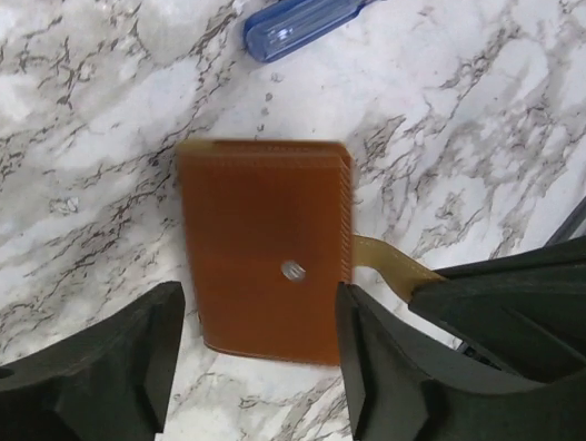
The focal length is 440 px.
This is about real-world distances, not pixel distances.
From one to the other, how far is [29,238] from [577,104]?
46.8cm

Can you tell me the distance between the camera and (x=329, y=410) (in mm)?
296

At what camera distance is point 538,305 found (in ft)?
0.541

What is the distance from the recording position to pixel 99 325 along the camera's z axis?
0.102 meters

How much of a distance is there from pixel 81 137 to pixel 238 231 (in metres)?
0.076

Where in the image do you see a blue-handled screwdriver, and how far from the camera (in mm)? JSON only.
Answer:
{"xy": [319, 10], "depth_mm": 216}

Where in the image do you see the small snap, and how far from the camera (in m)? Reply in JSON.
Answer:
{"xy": [294, 270], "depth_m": 0.185}

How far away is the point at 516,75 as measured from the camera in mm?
356

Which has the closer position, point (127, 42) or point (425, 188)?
point (127, 42)

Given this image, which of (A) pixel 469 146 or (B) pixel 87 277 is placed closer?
(B) pixel 87 277

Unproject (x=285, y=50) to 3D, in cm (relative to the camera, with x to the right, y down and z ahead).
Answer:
(-0.4, -8.2, 21.4)

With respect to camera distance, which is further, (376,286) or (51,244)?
(376,286)

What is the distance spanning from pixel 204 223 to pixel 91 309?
0.067m

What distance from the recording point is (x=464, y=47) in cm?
31.3

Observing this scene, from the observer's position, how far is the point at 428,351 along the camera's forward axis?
0.289ft

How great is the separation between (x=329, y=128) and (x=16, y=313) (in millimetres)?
183

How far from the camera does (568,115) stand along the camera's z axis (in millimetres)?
417

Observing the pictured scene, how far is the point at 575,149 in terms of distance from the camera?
0.437 meters

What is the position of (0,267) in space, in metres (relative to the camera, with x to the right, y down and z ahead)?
(-0.118, 0.019, 0.170)
